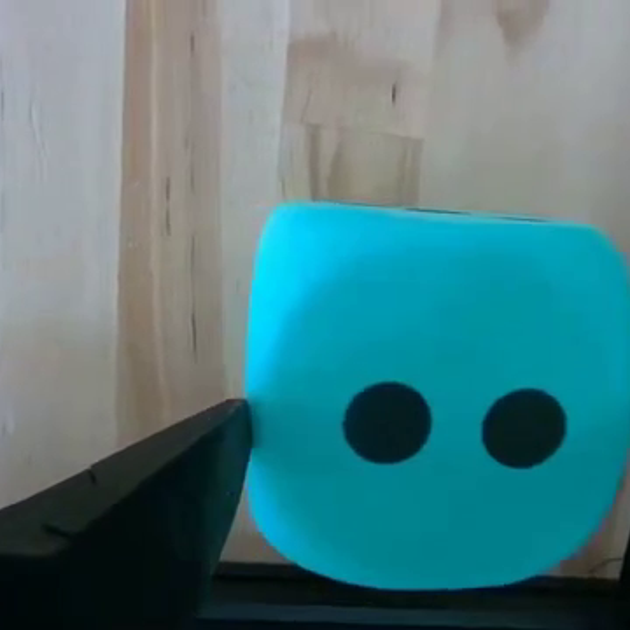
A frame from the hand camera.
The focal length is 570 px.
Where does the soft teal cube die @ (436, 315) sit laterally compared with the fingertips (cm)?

0.3cm to the left

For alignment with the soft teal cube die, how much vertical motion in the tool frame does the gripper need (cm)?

2.2cm up

